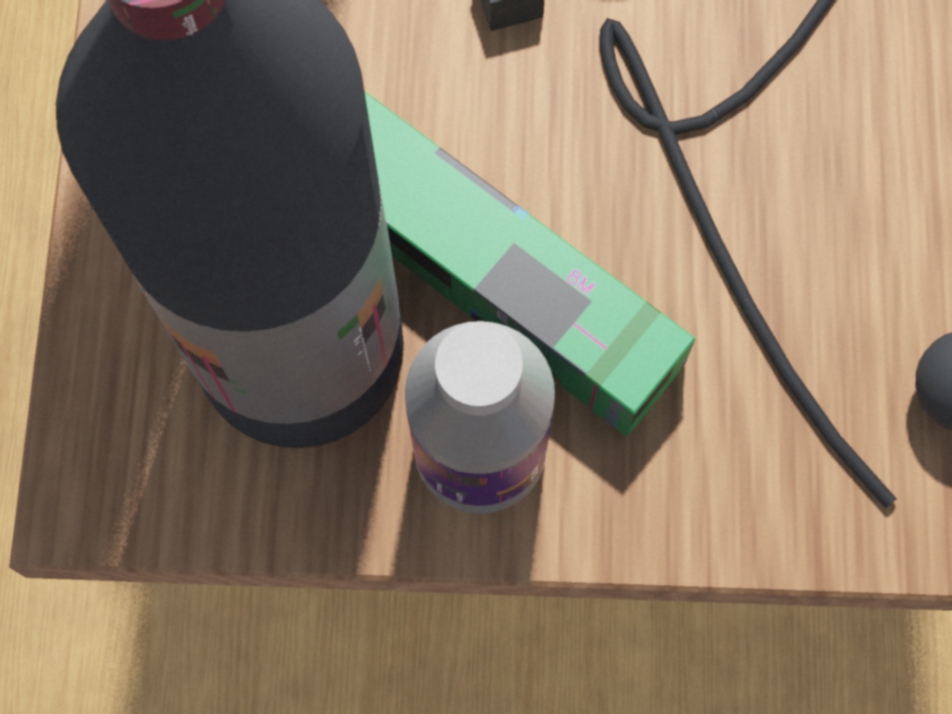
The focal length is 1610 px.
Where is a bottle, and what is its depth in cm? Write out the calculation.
Position in the image: (479, 416)
Opposite edges: (408, 417), (551, 417)
Apparent size = 551 - 408 = 143 px
Real size ≈ 5.2 cm
Depth = focal length * real size / apparent size = 1610 * 5.2 / 143 = 58.5 cm
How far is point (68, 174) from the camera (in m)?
0.704
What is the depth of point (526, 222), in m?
0.655
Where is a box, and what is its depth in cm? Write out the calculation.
Position in the image: (523, 277)
Opposite edges: (463, 310), (533, 217)
Apparent size = sqrt((533 - 463)^2 + (310 - 217)^2) = 116 px
Real size ≈ 5.0 cm
Depth = focal length * real size / apparent size = 1610 * 5.0 / 116 = 69.4 cm
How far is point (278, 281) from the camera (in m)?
0.482
